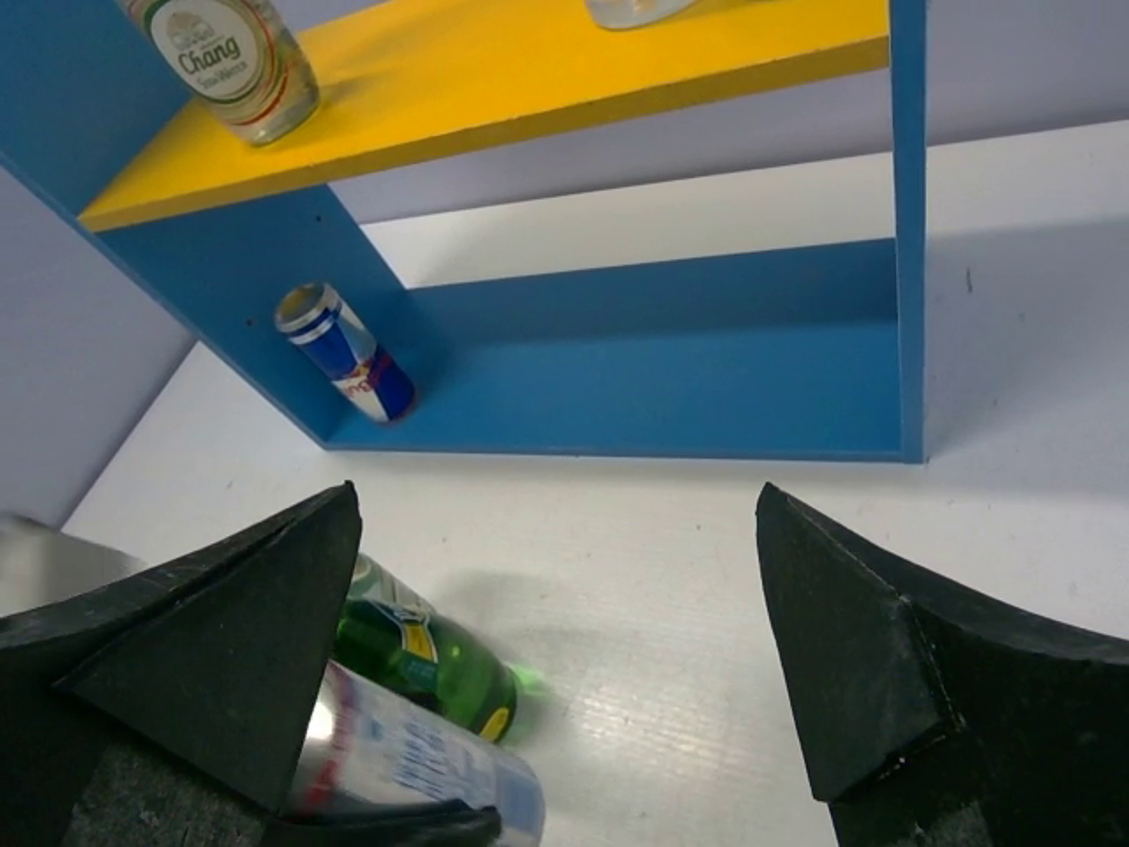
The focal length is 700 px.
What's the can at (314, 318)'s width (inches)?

~1.9 in

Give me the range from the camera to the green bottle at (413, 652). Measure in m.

~0.353 m

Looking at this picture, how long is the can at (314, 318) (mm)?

~141 mm

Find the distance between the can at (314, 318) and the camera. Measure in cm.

~52.9 cm

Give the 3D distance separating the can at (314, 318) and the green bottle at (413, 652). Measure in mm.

~289 mm

